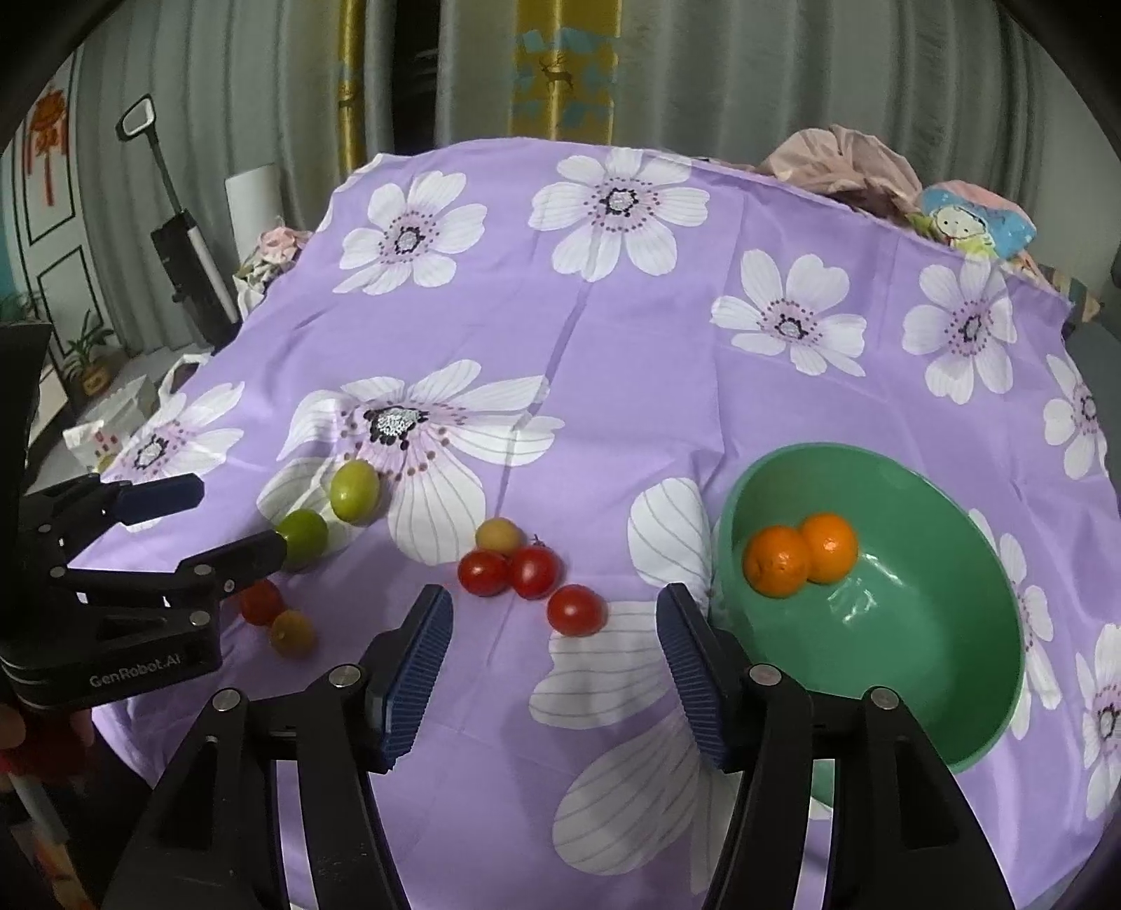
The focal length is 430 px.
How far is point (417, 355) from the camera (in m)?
0.423
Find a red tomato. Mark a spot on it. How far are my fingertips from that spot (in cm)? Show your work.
Where the fingertips would meet: at (562, 599), depth ~ 12.9 cm
Red tomato: at (576, 610), depth ~ 21.1 cm
Forward = object depth - fingertip depth = 21.1 - 12.9 = 8.2 cm
Right of the fingertips ~ 0.8 cm
Down from the fingertips ~ 2.9 cm
Total distance = sqrt(forward**2 + right**2 + down**2) = sqrt(8.2**2 + 0.8**2 + 2.9**2) = 8.7 cm
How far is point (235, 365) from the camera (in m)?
0.413
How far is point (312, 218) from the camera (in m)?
0.952
